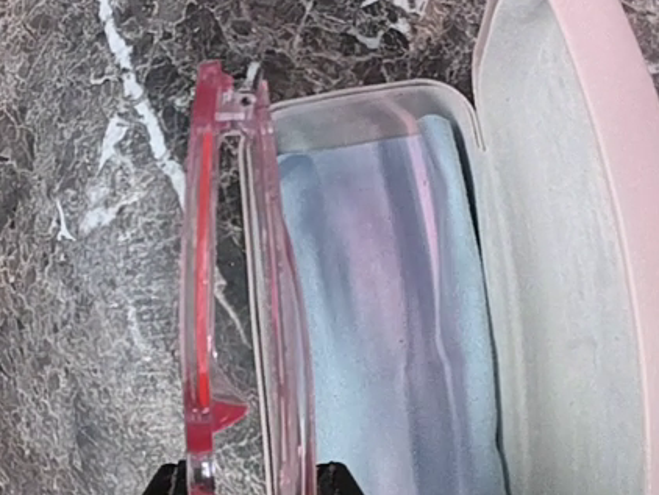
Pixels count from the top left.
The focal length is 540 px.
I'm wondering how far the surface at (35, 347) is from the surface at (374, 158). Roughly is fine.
Best guess: 14 centimeters.
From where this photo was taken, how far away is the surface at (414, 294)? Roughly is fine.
Maybe 15 centimeters.
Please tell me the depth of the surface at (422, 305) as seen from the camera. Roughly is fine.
I'd estimate 15 centimeters.
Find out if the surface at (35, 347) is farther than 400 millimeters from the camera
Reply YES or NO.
NO
